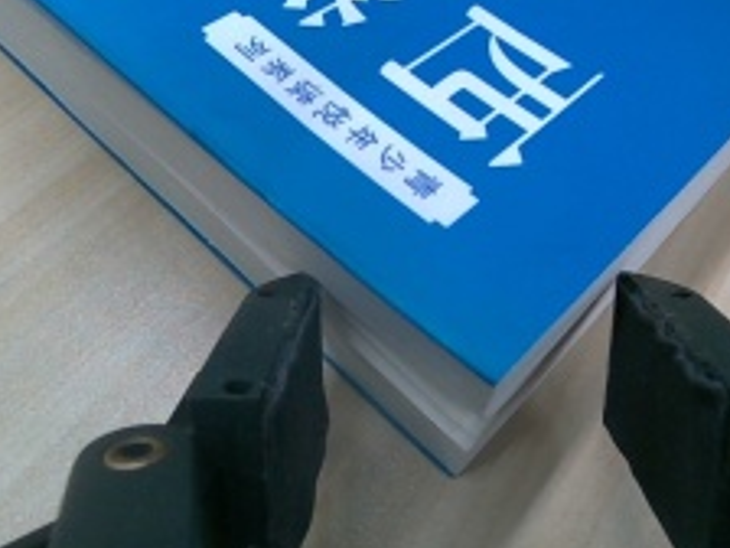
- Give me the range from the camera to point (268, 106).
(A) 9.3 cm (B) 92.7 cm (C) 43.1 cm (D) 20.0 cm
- A
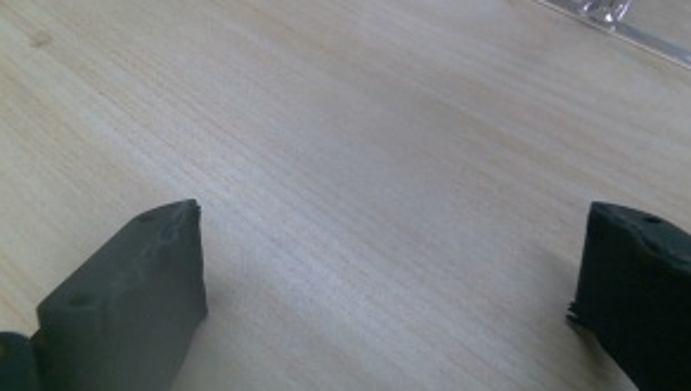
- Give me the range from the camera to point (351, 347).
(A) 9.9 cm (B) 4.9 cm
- A
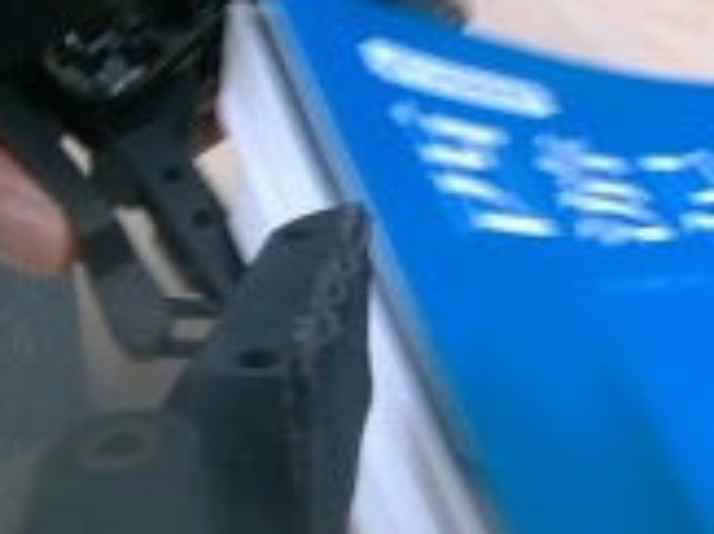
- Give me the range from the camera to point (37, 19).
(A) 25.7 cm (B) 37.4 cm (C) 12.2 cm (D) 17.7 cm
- D
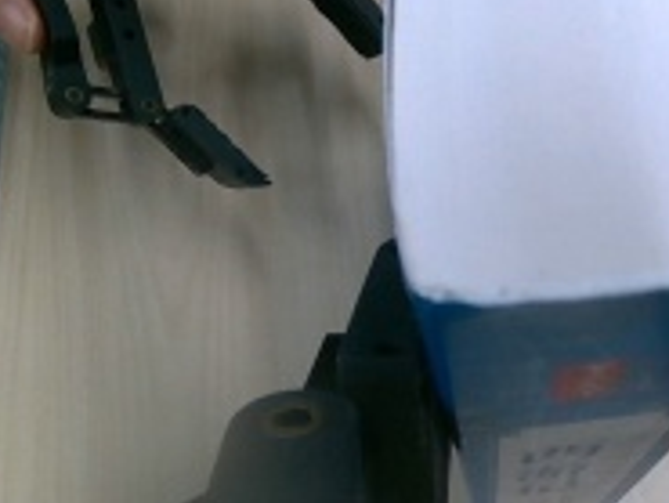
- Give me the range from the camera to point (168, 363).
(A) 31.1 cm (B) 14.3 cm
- A
